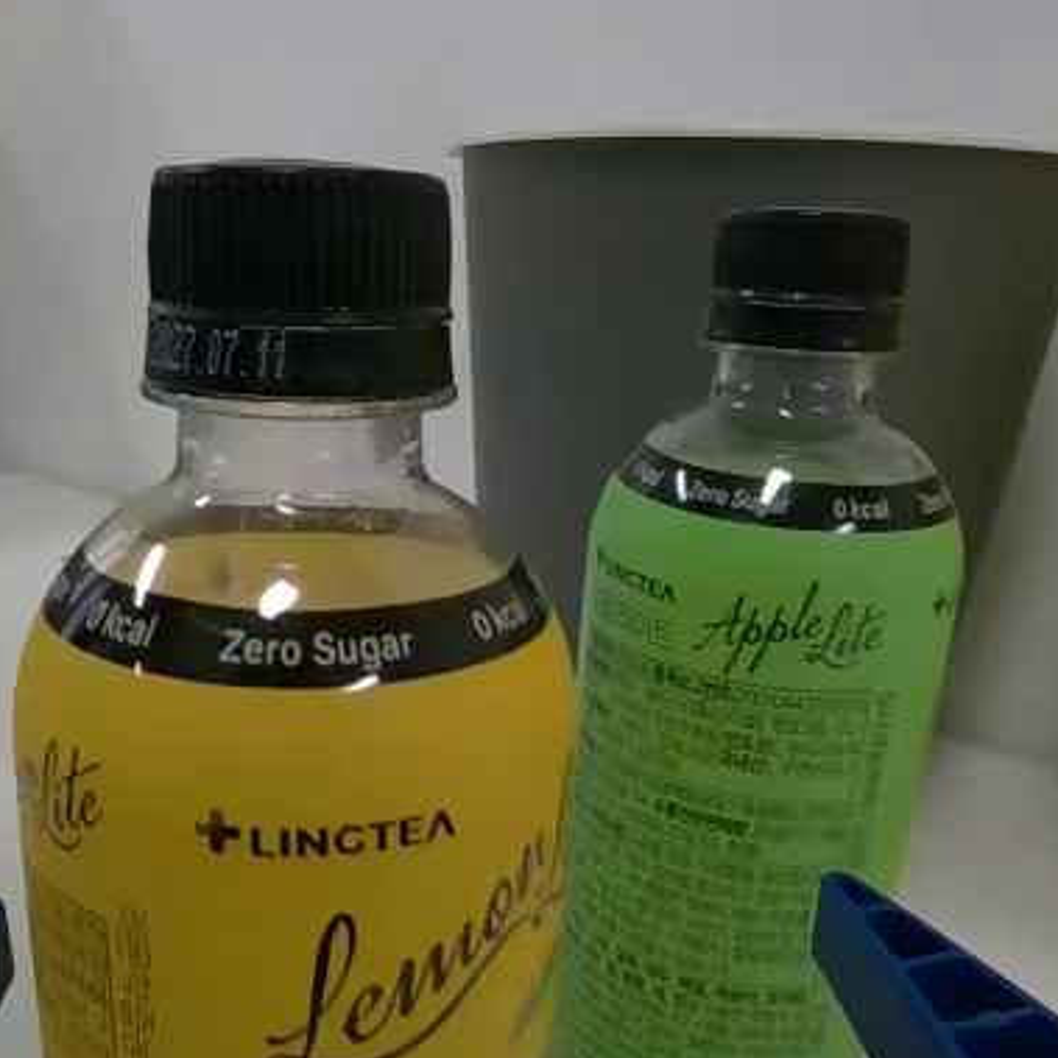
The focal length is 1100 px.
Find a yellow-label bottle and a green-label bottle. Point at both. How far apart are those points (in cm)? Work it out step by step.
Yellow-label bottle: at (294, 961), depth ~ 10.3 cm
Green-label bottle: at (757, 822), depth ~ 17.7 cm
Offset in the image plane ~ 6.7 cm
Depth offset = 17.7 - 10.3 = 7.4 cm
Total distance = sqrt(offset in the image plane**2 + depth offset**2) = sqrt(6.7**2 + 7.4**2) = 10.0 cm
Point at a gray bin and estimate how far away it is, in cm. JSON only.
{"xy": [587, 316], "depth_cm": 31.6}
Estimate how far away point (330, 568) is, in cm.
10.6
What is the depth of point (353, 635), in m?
0.102
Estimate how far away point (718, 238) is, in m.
0.179
